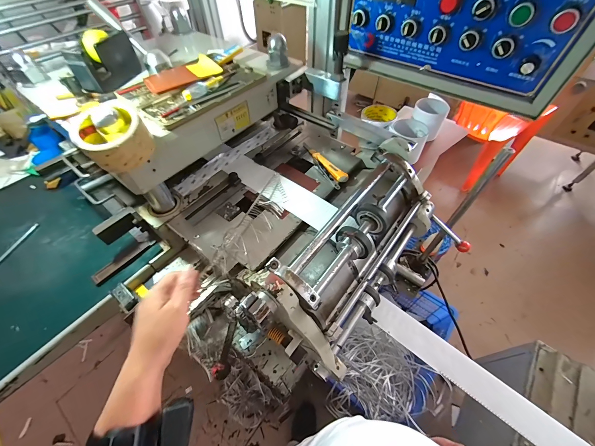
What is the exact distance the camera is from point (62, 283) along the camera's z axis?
48.7cm

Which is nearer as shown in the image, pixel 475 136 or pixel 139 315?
pixel 139 315

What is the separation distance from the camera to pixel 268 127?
68.7 centimetres

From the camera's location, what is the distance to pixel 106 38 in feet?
1.646

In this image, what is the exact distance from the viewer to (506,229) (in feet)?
5.325

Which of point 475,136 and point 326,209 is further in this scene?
point 475,136

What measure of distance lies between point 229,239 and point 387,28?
515 mm

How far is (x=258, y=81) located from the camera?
53.6cm

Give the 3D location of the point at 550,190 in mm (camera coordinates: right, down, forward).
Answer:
(1867, -237, 1873)

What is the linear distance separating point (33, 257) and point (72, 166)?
0.669 feet

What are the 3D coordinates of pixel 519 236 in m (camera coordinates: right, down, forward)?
(1.402, 0.087, 1.598)

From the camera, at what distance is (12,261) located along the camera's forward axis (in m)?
0.521

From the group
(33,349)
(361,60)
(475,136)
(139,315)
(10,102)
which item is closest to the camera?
(139,315)

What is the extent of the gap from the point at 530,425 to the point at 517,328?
41.34 inches

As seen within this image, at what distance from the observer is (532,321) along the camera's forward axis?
1310 mm

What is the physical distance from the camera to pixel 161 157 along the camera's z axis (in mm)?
437

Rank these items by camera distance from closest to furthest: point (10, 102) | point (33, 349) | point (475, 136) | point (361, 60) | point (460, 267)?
point (33, 349) < point (361, 60) < point (10, 102) < point (460, 267) < point (475, 136)

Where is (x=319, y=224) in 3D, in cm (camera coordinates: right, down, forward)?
(4.4, 0.4, 50.6)

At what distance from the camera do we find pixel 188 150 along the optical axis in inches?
18.62

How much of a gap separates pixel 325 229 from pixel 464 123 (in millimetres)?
1757

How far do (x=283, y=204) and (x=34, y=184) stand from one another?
67.9cm

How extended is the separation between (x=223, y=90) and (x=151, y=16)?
220.3 cm

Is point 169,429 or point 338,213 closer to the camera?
point 169,429
